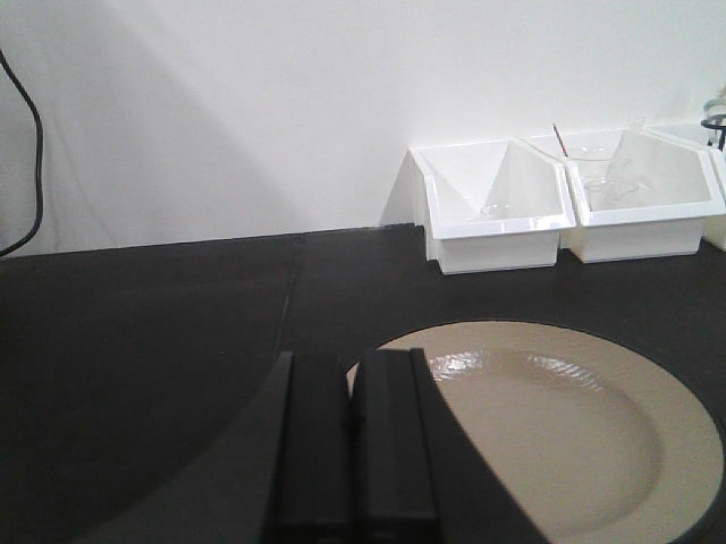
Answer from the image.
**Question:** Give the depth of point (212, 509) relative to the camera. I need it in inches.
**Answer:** 2.7 inches

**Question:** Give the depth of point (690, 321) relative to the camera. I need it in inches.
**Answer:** 20.0 inches

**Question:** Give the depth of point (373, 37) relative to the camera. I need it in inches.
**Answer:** 29.8 inches

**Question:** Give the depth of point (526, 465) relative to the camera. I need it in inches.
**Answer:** 12.9 inches

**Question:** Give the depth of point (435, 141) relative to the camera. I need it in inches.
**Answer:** 31.8 inches

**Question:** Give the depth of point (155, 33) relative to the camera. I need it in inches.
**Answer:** 29.7 inches

